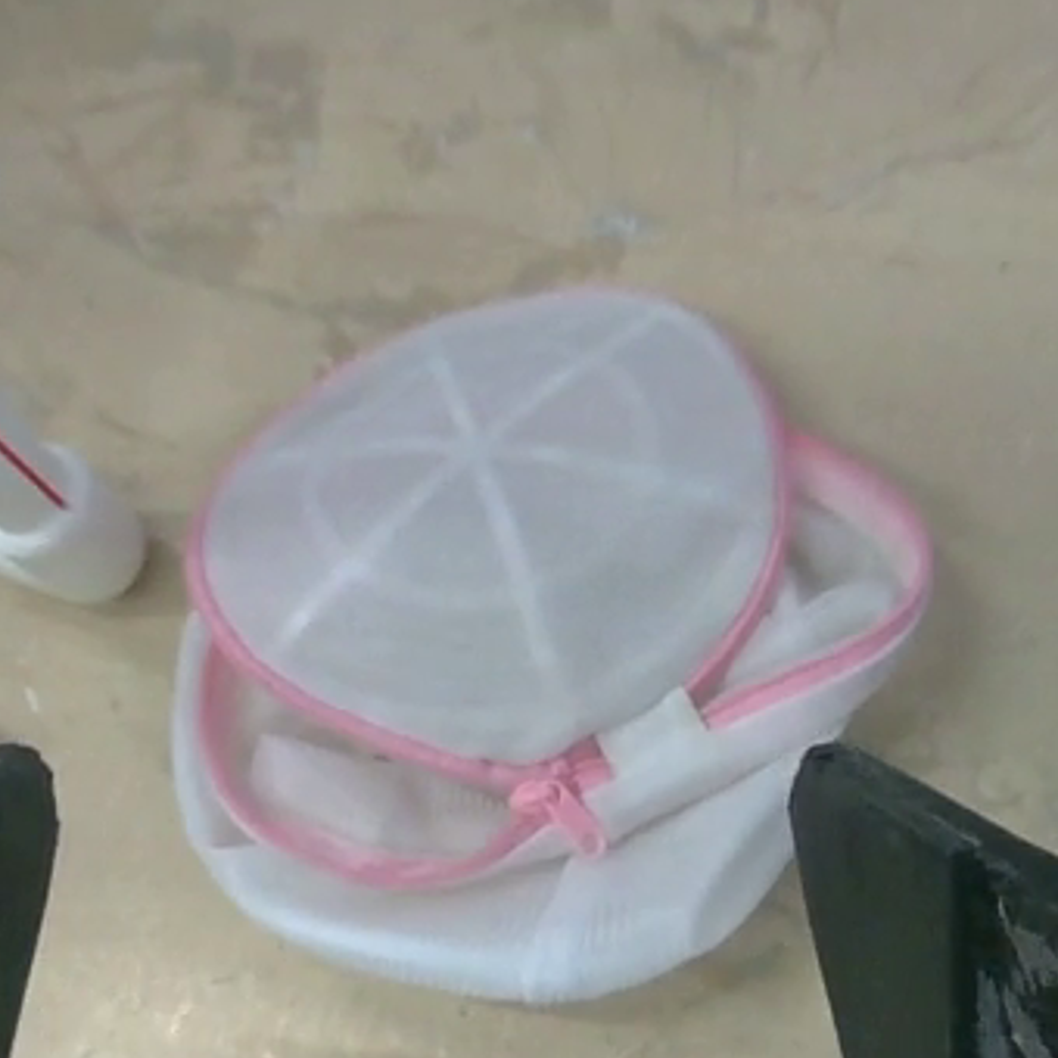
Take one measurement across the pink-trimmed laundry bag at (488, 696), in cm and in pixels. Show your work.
Actual size ≈ 19.0 cm
Edges: (345, 963), (695, 314)
Size in pixels = sqrt((695 - 345)^2 + (963 - 314)^2) = 737 px
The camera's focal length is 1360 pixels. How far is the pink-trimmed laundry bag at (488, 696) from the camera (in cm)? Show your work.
Distance from the camera = focal length * actual size / size in pixels = 1360 * 19.0 / 737 = 35.1 cm
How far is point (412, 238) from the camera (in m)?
0.428
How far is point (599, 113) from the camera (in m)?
0.428
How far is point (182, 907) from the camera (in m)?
0.365
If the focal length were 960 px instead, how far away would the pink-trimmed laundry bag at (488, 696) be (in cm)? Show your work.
Distance from the camera = focal length * actual size / size in pixels = 960 * 19.0 / 737 = 24.7 cm
